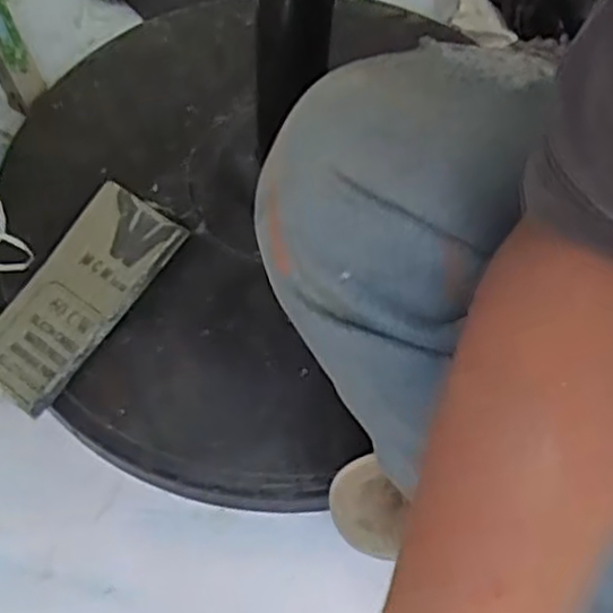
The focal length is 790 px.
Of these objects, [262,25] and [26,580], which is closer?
[262,25]

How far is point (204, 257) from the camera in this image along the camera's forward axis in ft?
1.548

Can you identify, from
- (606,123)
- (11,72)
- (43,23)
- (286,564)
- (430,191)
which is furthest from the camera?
(43,23)

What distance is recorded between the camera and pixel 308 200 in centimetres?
30.5

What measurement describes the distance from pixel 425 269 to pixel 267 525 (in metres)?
0.206

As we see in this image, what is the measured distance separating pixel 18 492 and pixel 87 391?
73 mm

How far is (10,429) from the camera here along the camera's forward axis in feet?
1.544

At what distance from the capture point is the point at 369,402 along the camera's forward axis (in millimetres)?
335

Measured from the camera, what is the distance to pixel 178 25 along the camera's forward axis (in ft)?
1.862

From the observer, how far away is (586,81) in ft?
0.801

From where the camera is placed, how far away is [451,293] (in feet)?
0.986

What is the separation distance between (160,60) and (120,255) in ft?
0.524

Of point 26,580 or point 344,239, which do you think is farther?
point 26,580

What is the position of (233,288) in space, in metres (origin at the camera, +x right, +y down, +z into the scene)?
(-0.042, -0.010, 0.458)

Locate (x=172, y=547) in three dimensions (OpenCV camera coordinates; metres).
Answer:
(-0.074, 0.134, 0.438)

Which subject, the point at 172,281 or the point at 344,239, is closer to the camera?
the point at 344,239

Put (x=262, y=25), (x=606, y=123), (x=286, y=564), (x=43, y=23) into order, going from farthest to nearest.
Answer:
(x=43, y=23)
(x=286, y=564)
(x=262, y=25)
(x=606, y=123)

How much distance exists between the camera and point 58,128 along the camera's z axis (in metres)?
0.527

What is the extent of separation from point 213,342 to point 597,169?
256mm

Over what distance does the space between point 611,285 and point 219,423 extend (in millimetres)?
251

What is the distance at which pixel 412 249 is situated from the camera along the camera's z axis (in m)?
0.302

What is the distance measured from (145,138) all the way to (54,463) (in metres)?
0.208

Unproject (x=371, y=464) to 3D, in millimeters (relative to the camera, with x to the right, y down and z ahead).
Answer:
(32, 78, 389)
